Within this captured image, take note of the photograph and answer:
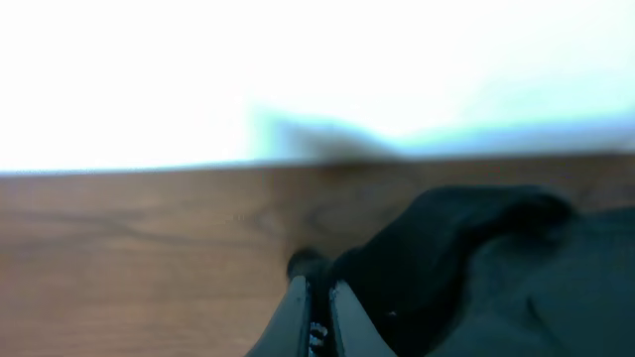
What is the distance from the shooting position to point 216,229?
0.485m

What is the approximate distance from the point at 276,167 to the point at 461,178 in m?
0.320

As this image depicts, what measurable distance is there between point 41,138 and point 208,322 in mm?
352

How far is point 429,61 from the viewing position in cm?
38.3

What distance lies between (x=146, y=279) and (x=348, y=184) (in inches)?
12.97

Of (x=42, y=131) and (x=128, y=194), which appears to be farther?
(x=128, y=194)

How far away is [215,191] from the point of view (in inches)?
20.47

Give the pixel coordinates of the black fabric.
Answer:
(466,259)

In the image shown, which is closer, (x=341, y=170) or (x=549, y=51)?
(x=549, y=51)

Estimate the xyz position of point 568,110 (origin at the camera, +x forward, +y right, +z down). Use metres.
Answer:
(0.473, 0.368, -0.102)

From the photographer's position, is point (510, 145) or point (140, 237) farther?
point (510, 145)

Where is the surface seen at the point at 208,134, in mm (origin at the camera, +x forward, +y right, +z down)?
(469, -162, -65)

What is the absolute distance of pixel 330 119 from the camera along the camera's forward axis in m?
0.459

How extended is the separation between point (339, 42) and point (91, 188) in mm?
453

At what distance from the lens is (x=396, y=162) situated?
563 mm

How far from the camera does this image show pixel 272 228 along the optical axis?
49.0cm

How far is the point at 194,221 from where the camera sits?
0.491 meters

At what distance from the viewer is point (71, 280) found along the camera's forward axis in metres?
0.436
